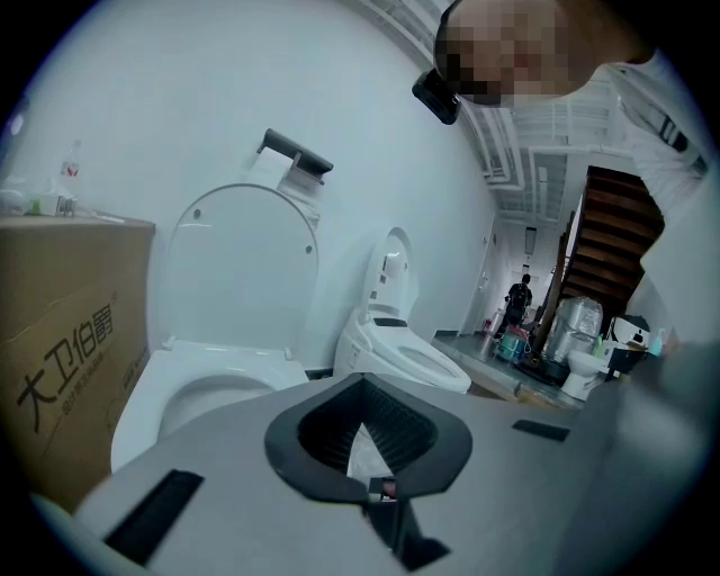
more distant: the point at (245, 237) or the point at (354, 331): The point at (354, 331).
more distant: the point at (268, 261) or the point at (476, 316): The point at (476, 316).
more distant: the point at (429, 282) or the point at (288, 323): The point at (429, 282).
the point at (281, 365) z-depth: 0.375 metres.
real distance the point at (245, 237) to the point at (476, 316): 3.473 metres.
